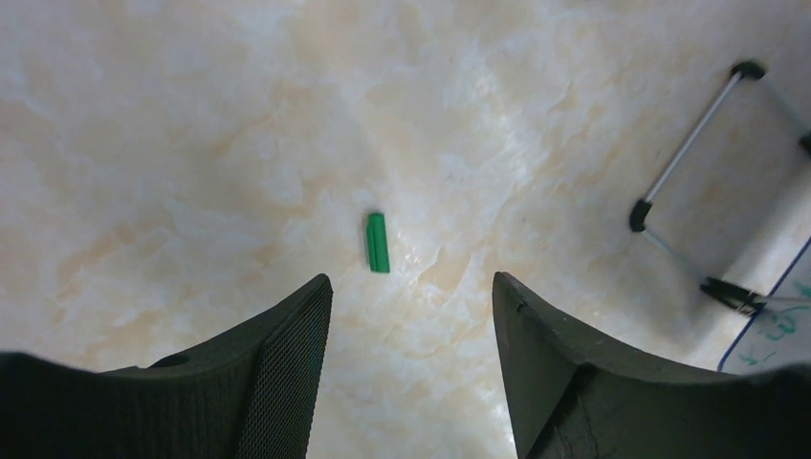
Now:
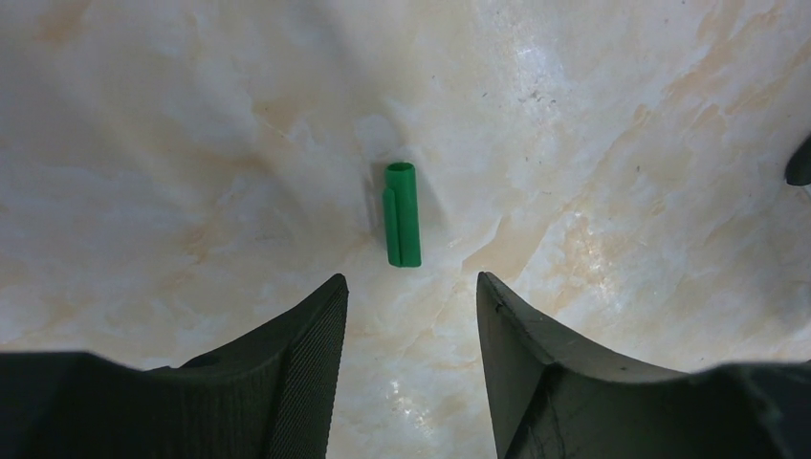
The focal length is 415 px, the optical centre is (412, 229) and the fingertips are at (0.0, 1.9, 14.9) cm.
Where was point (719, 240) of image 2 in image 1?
[597, 271]
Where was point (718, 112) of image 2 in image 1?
[567, 187]
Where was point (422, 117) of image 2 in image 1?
[388, 188]
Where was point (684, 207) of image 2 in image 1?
[563, 246]
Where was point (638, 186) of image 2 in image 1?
[526, 231]
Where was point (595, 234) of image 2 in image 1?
[504, 262]
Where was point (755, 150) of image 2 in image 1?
[601, 210]
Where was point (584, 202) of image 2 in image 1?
[492, 240]
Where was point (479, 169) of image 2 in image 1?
[422, 218]
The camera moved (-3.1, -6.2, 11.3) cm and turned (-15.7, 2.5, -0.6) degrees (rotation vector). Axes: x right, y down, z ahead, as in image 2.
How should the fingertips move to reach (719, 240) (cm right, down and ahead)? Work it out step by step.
Match in image 1: (597, 271)
Lens distortion: small
With the camera's turn undone = (597, 271) rotated by (15.7, -2.5, 0.6) degrees = (577, 159)
Parallax in x = 577 - 719 = -142 px
Pixels from centre = 577 - 412 = 165 px
Depth = (focal length * move right - pixels from centre * move ahead) / parallax = (415 * (-3.1) - 165 * 11.3) / (-142) = (-1286.5 - 1864.5) / (-142) = -3151 / (-142) = 22.2 cm
Right of the camera ~ 16.7 cm
Down from the camera ~ 0.6 cm
Offset = (right, down, depth) - fingertips = (16.7, 0.6, 22.2) - (0.0, 1.9, 14.9) = (16.7, -1.3, 7.3) cm
Is that point where the fingertips would close? no
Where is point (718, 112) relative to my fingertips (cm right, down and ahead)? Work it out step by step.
Match in image 1: (567, 187)
Lens distortion: small
With the camera's turn undone = (567, 187) rotated by (15.7, -2.5, 0.6) degrees = (557, 69)
Parallax in x = 557 - 718 = -161 px
Pixels from centre = 557 - 412 = 145 px
Depth = (focal length * move right - pixels from centre * move ahead) / parallax = (415 * (-3.1) - 145 * 11.3) / (-161) = (-1286.5 - 1638.5) / (-161) = -2925 / (-161) = 18.2 cm
Right of the camera ~ 13.7 cm
Down from the camera ~ -5.2 cm
Offset = (right, down, depth) - fingertips = (13.7, -5.2, 18.2) - (0.0, 1.9, 14.9) = (13.7, -7.1, 3.3) cm
Is that point where the fingertips would close? no
